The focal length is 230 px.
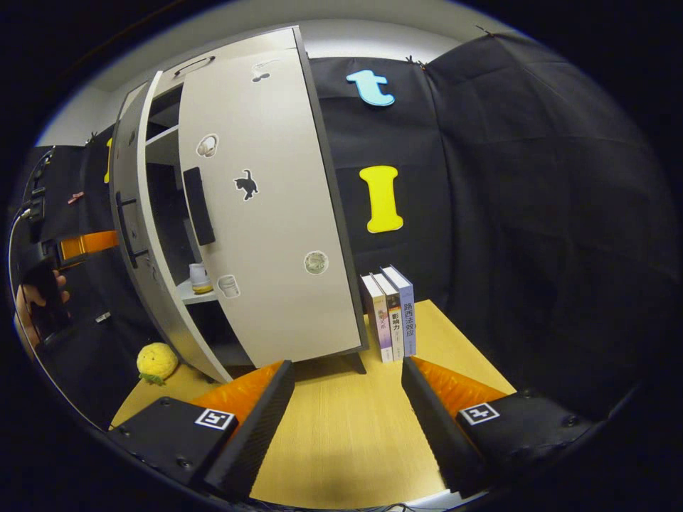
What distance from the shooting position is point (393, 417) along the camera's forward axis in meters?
0.347

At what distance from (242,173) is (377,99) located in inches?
29.32

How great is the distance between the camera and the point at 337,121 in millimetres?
696

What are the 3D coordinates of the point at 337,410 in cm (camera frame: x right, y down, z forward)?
(-0.8, 38.5, 39.0)

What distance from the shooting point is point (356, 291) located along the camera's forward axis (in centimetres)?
42.5

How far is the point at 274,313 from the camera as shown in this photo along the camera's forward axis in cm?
40.0

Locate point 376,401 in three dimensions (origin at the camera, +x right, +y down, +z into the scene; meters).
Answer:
(0.077, 0.364, 0.401)

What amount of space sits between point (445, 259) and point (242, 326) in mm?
837

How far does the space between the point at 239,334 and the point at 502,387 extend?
23.82 inches

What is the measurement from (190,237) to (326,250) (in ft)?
1.825

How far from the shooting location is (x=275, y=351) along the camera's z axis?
42.7cm

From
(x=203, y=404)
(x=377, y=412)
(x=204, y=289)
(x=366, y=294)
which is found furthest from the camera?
(x=366, y=294)

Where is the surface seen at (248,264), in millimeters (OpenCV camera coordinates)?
(-158, 15, 365)

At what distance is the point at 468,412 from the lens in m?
0.058

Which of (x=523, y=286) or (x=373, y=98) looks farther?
(x=373, y=98)

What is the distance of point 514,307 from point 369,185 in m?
0.738

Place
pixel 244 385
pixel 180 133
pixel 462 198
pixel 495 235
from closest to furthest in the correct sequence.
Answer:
pixel 244 385
pixel 180 133
pixel 495 235
pixel 462 198

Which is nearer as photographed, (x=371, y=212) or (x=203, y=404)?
(x=203, y=404)

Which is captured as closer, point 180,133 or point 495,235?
point 180,133

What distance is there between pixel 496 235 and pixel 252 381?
0.850 meters

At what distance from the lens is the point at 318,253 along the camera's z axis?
0.389 metres

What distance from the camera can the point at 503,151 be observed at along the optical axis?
1.745 feet

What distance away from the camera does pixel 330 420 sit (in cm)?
36.0
